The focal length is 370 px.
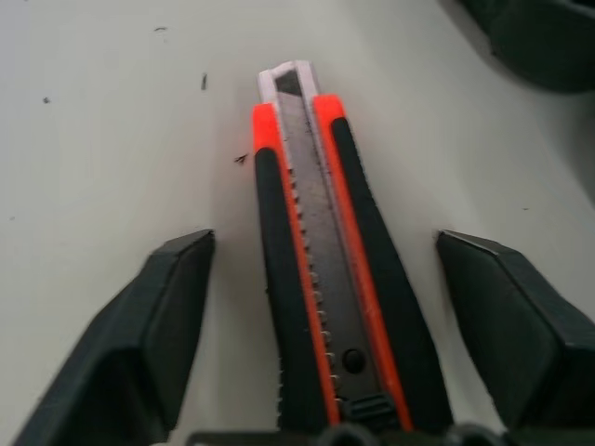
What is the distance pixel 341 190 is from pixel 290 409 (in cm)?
5.1

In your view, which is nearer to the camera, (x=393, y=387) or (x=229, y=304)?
(x=393, y=387)

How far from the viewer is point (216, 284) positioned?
0.097m

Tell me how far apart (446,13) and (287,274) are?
115 mm

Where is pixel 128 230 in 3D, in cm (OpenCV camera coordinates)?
(-4.6, 0.2, 10.1)

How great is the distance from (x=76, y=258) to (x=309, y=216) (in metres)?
0.063

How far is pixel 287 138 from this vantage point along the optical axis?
0.103 meters

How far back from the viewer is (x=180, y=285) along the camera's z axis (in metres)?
0.075

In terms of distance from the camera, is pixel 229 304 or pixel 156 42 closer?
pixel 229 304

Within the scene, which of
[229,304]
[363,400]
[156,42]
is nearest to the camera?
[363,400]

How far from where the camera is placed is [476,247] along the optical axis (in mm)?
84

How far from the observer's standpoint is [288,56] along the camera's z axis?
4.83 inches

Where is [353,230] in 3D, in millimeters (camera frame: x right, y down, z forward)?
(13, 2, 88)

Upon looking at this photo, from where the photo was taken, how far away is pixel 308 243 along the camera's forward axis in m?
0.089

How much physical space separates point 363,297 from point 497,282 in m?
0.027

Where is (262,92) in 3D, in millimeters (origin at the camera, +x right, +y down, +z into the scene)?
(-11, -40, 112)

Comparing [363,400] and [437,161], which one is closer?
[363,400]

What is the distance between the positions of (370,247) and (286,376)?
0.034m

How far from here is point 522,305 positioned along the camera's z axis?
6.6 centimetres

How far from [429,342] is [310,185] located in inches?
1.84

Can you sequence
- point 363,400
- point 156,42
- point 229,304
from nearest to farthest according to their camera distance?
1. point 363,400
2. point 229,304
3. point 156,42

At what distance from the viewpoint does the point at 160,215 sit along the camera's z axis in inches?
4.05

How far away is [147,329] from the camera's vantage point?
0.061 m
